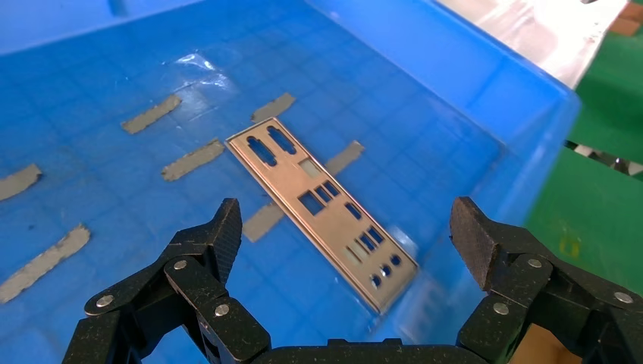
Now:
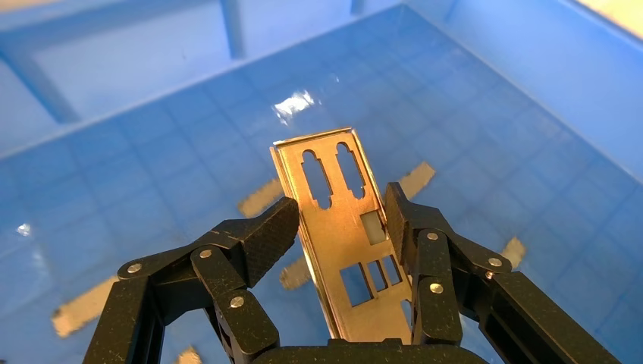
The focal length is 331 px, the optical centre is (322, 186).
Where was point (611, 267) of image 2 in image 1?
[424, 157]
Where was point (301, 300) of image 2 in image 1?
[181, 188]
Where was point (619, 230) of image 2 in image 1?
[431, 135]
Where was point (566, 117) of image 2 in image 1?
[397, 62]
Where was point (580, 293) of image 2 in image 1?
[401, 174]
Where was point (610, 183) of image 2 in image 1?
[428, 107]
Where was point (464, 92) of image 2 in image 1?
[321, 46]
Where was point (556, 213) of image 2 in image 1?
[388, 125]
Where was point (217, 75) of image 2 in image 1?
[101, 29]
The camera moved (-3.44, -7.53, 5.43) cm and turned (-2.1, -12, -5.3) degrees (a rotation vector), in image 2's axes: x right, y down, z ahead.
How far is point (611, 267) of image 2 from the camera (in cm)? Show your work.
In image 1: (424, 157)
Lens distortion: small
Without the rotation = (424, 157) rotated by (2.1, 12, 5.3) degrees = (510, 155)
Disparity in y = 155 − 267 = -112 px
Pixels from centre = 155 − 186 = -31 px
Depth = (focal length × move down − pixels from centre × move ahead) ÷ disparity = (331 × (-7.53) − (-31) × 5.43) ÷ (-112) = (-2492.43 − (-168.33)) ÷ (-112) = -2324.1 ÷ (-112) = 20.8 cm
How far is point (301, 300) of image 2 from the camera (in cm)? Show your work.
In image 1: (181, 188)
Lens distortion: small
Without the rotation = (181, 188) rotated by (2.1, 12, 5.3) degrees = (258, 167)
Disparity in y = 167 − 300 = -133 px
Pixels from centre = 167 − 186 = -19 px
Depth = (focal length × move down − pixels from centre × move ahead) ÷ disparity = (331 × (-7.53) − (-19) × 5.43) ÷ (-133) = (-2492.43 − (-103.17)) ÷ (-133) = -2389.26 ÷ (-133) = 18.0 cm
